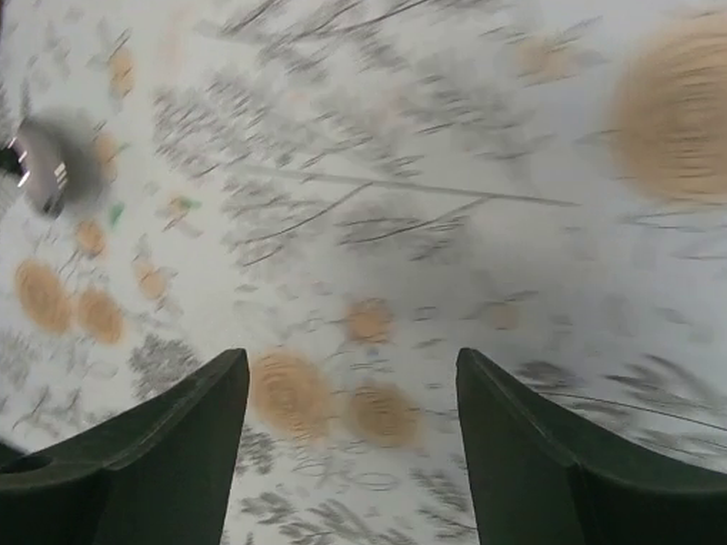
Query: Find the distance between point (124, 301) and the camera.
Options: 16.1 centimetres | 25.4 centimetres
Result: 25.4 centimetres
Query: How far does point (609, 326) lie from the point of view of this shot?
Options: 16.6 centimetres | 24.8 centimetres
Result: 16.6 centimetres
Query: Let me know the depth of point (544, 350).
Options: 8.8 centimetres | 17.7 centimetres | 35.4 centimetres | 70.8 centimetres
Result: 17.7 centimetres
Query: Depth comparison between point (540, 224) and point (250, 163): which is farther?
Options: point (540, 224) | point (250, 163)
Result: point (250, 163)
Query: How far from point (544, 350) is point (609, 326)?
Options: 2.1 centimetres | 4.4 centimetres
Result: 2.1 centimetres
Query: What's the range from the camera to point (306, 49)?
Options: 18.1 centimetres | 38.0 centimetres | 79.9 centimetres
Result: 18.1 centimetres
